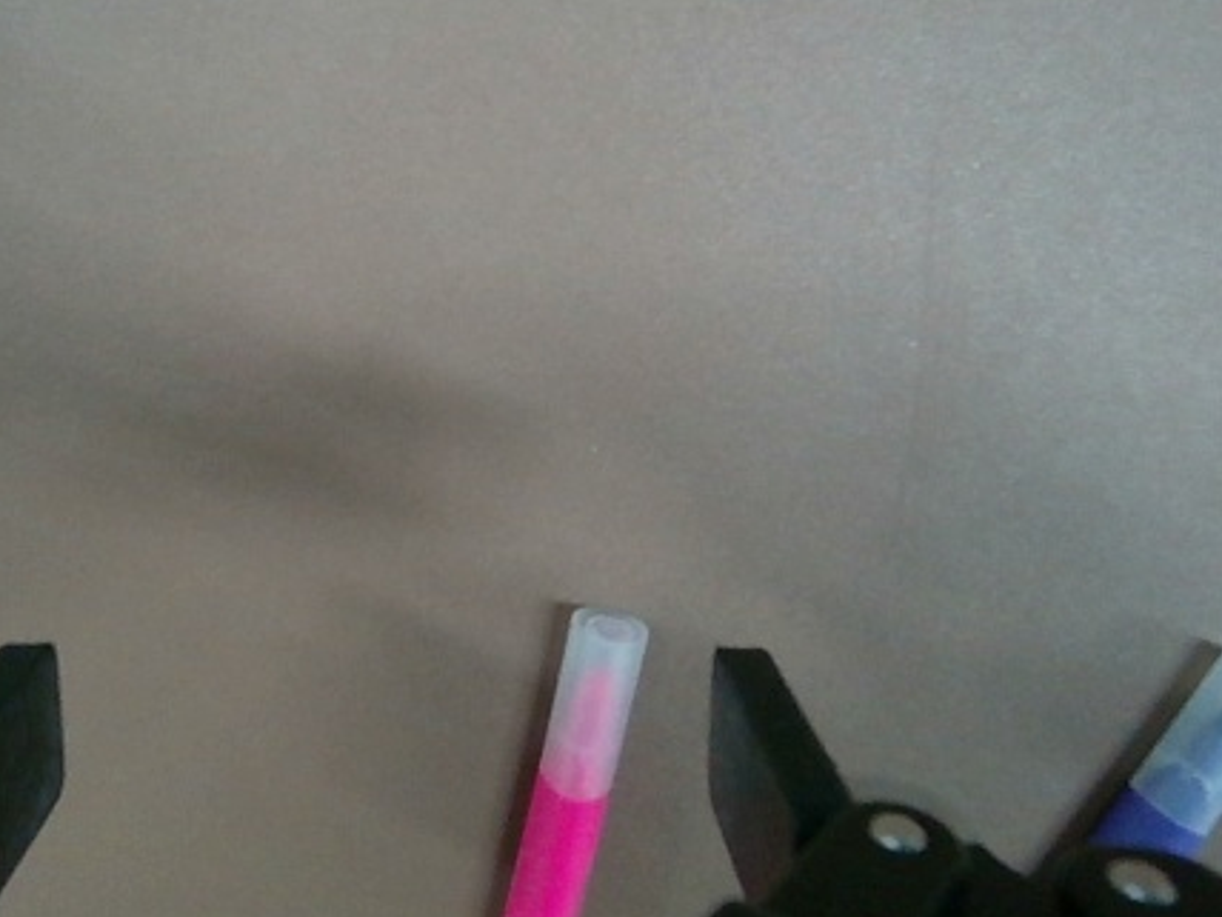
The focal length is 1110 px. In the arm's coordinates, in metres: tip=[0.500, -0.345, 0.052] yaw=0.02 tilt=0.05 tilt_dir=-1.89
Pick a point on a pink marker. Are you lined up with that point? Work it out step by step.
Pink marker: pixel (603, 652)
Going straight down, the gripper lands at: (410, 565)
Gap right in the picture ≈ 0.038 m
Gap up in the picture ≈ -0.017 m
Picture right, in the arm's axes = (cos(yaw), sin(yaw)) = (cos(0.02), sin(0.02)) = (1.000, 0.020)
Picture up, in the arm's axes = (-sin(yaw), cos(yaw)) = (-0.020, 1.000)
Move = gap right × picture right + gap up × picture up = 0.038 × (1.000, 0.020) + (-0.017) × (-0.020, 1.000) = (0.038, -0.016) m
Target = tip + move = (0.500, -0.345) + (0.038, -0.016) = (0.538, -0.361) m
Length of the move = √(0.038² + (-0.016)²) = 0.041 m
Lined up (within 0.02 m)? 0.041 ≥ 0.02, so no
